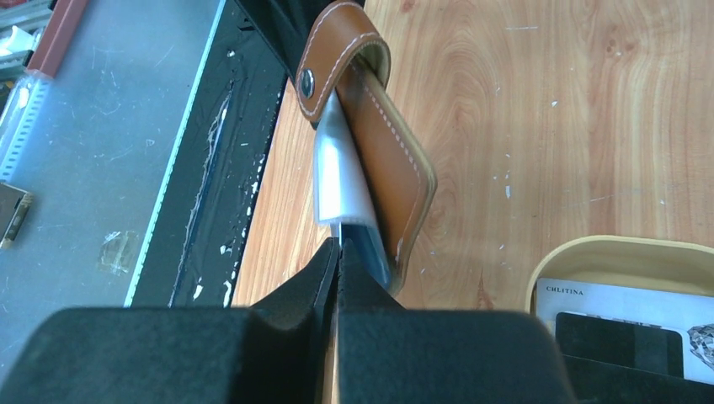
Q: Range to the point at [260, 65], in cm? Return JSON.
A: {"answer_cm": 38.3}
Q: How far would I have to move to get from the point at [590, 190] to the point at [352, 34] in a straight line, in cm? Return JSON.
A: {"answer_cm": 19.6}
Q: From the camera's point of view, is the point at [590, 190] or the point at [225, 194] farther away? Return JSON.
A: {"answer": "point at [225, 194]"}
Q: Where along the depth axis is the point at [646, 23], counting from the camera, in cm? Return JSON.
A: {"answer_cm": 24.1}
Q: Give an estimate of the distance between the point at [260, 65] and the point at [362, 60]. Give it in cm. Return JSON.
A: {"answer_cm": 30.1}
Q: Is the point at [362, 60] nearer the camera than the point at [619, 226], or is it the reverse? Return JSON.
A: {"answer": "point at [362, 60]"}
